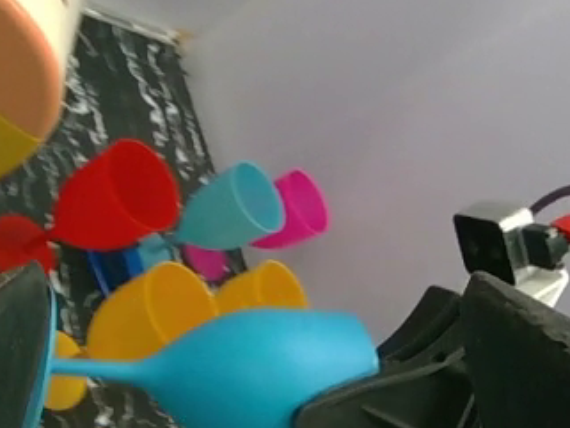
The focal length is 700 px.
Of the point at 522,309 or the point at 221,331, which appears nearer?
the point at 522,309

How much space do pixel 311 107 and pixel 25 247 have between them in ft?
1.582

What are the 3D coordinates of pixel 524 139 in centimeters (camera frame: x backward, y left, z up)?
(-83.2, -28.4, 8.9)

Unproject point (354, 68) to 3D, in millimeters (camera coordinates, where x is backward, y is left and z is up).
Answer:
(-960, -95, 201)

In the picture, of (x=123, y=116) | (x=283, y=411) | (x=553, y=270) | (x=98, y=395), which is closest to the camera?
(x=283, y=411)

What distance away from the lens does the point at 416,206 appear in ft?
2.969

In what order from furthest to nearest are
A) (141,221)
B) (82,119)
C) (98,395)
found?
1. (82,119)
2. (98,395)
3. (141,221)

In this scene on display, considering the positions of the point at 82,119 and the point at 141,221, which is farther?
the point at 82,119

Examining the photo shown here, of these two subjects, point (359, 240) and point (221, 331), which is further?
point (359, 240)

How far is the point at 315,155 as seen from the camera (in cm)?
98.5

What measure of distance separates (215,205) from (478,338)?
0.582 metres

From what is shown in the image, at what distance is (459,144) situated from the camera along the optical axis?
0.877 m

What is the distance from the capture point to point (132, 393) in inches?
27.50

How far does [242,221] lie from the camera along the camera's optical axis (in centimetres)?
70.1

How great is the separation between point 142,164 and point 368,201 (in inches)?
16.11

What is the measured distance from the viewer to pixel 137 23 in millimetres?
994

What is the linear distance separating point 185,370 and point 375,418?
0.094 metres

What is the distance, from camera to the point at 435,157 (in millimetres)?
892

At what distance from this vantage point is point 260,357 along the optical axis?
33.2 centimetres

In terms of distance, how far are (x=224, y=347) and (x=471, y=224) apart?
6.29 inches

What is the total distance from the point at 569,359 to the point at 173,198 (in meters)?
0.528

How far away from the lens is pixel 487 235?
1.273 feet

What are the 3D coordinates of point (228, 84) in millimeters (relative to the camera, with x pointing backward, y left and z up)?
(-1069, 88, 201)
